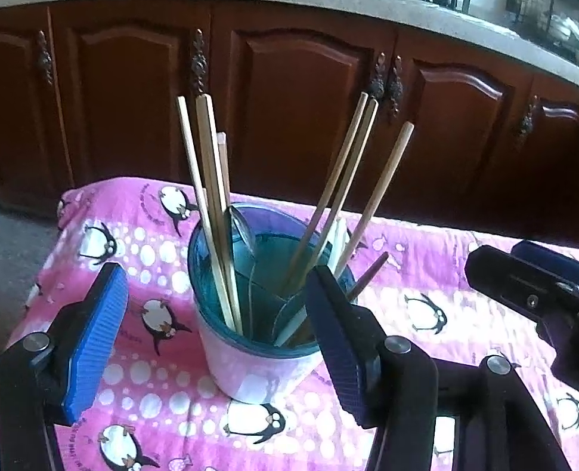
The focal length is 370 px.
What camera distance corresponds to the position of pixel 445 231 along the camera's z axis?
0.442m

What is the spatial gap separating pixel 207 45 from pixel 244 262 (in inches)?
23.59

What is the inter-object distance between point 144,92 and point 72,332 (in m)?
0.820

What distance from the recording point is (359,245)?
420mm

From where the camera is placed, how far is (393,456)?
0.058 m

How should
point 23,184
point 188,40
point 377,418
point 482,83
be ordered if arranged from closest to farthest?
point 377,418 → point 188,40 → point 482,83 → point 23,184

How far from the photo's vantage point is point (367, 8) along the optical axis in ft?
2.063

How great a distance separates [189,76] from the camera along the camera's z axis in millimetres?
738

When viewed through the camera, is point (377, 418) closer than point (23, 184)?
Yes

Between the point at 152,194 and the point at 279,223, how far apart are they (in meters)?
0.192

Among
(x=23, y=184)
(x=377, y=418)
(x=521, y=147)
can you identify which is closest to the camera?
(x=377, y=418)

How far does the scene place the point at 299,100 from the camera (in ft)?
2.576

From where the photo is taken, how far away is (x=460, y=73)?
2.392 feet

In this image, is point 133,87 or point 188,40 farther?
point 133,87

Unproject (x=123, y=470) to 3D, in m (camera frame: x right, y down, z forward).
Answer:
(-0.115, 0.190, 0.225)

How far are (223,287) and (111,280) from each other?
16.4cm

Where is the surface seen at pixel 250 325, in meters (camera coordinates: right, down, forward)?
(-0.028, 0.071, 0.282)

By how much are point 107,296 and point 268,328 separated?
187 millimetres

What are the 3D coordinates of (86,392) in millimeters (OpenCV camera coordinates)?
(-48, 41, 76)

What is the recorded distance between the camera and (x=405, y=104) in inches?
30.88

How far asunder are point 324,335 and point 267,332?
17.5 cm

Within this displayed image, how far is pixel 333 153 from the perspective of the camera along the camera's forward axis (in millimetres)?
873

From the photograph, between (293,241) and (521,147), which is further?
(521,147)
